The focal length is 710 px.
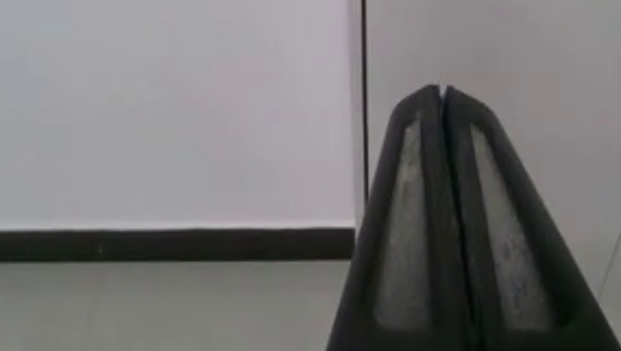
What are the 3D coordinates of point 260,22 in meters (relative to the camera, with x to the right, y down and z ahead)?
(-0.050, -0.157, 0.736)

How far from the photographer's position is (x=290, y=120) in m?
0.82

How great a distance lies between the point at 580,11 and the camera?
0.43m

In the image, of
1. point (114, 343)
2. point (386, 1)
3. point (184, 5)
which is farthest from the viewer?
point (114, 343)

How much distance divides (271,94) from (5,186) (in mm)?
365

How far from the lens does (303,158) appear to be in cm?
86.7

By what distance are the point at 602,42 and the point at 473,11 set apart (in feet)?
0.30

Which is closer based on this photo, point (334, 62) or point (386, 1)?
point (386, 1)

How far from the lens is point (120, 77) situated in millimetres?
793

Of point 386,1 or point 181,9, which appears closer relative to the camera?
point 386,1

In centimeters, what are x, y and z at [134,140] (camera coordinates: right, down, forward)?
(-20.4, -4.2, 85.8)

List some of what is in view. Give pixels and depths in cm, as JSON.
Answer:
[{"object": "cabinet", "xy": [537, 1], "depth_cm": 42.3}]

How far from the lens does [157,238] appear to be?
3.178ft

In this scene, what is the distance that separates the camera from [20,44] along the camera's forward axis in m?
0.77

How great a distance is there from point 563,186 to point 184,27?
16.33 inches

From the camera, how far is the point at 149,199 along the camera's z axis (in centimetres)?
93.0

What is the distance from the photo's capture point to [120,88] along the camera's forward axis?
0.81 meters

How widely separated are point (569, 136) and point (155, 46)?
0.45m
